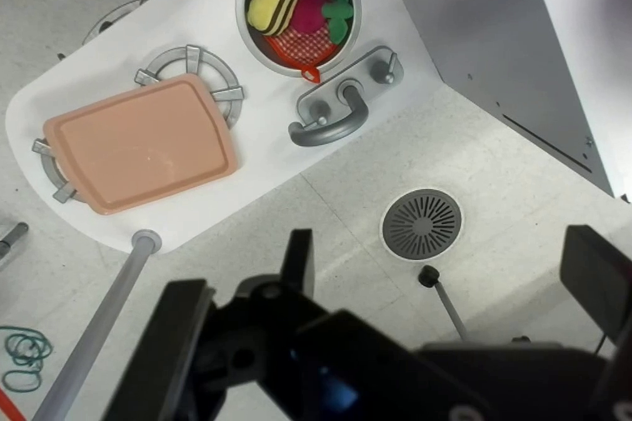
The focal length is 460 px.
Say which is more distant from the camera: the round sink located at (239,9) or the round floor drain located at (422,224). Looks like the round floor drain.
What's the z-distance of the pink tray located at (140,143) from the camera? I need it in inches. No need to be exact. 24 inches.
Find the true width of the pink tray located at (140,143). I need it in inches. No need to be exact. My estimate is 6 inches.
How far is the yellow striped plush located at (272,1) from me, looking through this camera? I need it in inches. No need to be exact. Somewhere near 23 inches.
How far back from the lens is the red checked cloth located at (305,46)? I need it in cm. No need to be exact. About 63 centimetres.
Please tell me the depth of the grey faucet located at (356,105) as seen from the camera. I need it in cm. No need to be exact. Approximately 56 centimetres.
